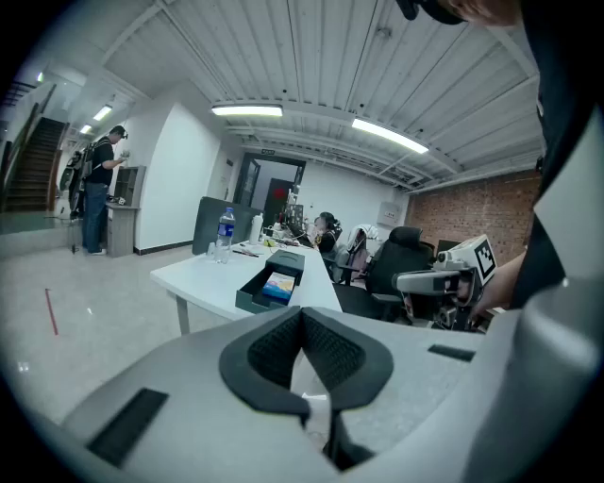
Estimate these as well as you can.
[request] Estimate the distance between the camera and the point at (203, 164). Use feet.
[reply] around 7.7 feet
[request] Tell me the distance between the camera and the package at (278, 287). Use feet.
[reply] around 1.4 feet
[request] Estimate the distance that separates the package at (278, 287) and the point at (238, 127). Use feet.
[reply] around 11.8 feet
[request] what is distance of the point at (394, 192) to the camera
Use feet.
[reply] around 12.1 feet
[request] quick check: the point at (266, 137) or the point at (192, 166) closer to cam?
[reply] the point at (192, 166)
